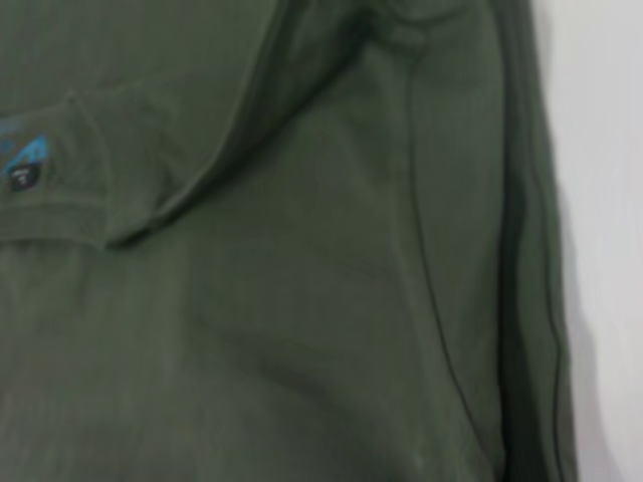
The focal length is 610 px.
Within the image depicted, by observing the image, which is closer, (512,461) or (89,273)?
(512,461)

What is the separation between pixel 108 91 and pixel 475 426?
0.827ft

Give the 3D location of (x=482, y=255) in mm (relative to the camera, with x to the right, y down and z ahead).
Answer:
(56, 4, 221)

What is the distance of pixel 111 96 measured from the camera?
32.7cm

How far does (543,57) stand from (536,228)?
0.071 metres

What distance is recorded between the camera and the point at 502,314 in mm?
216

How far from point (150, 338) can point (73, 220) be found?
3.31 inches

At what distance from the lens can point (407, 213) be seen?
0.237 metres

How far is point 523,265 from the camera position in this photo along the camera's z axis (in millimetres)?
216

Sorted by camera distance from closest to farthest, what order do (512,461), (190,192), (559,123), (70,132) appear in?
1. (512,461)
2. (559,123)
3. (190,192)
4. (70,132)

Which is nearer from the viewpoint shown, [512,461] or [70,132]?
[512,461]

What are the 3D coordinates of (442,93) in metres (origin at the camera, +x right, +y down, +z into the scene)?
(0.046, -0.060, 0.245)

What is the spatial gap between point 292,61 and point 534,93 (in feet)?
0.317

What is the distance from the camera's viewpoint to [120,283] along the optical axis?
0.936 feet

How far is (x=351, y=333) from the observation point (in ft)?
0.764

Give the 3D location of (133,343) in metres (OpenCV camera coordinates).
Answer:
(-0.085, 0.044, 0.270)

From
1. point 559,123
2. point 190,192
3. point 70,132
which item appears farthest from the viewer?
point 70,132

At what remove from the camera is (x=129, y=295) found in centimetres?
28.0

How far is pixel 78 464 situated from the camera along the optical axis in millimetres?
263

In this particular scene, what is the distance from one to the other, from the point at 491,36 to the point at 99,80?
0.212 m

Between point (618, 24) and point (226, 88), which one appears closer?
point (618, 24)

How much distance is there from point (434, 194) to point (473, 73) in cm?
5.0

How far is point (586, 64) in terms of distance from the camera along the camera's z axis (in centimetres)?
23.2
